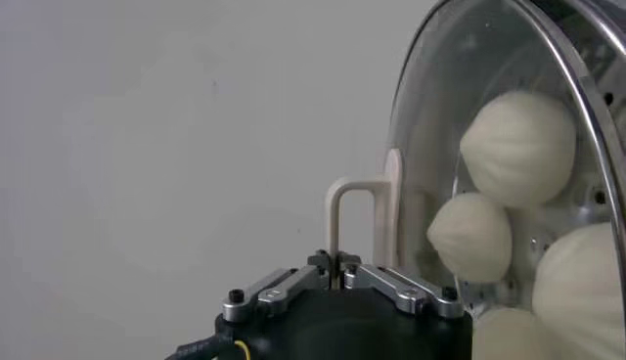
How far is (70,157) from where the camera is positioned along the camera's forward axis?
1.650 ft

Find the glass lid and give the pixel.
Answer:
(430, 147)

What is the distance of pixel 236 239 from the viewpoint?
51.4 centimetres

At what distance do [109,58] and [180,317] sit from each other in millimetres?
426

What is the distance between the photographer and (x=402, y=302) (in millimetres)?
155

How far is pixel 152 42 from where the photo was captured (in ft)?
1.619

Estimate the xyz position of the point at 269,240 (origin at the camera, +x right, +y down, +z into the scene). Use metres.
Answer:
(-0.075, 0.091, 0.515)

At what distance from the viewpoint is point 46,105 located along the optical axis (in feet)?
1.629

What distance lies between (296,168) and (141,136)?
0.250 meters

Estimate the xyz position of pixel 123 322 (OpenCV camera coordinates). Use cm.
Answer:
(-31.6, 22.8, 52.2)

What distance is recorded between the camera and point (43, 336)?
0.522m

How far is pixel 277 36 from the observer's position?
497 mm

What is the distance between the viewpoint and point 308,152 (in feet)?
1.666

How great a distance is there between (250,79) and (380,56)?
0.205 metres

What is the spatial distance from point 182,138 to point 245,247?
0.648 ft
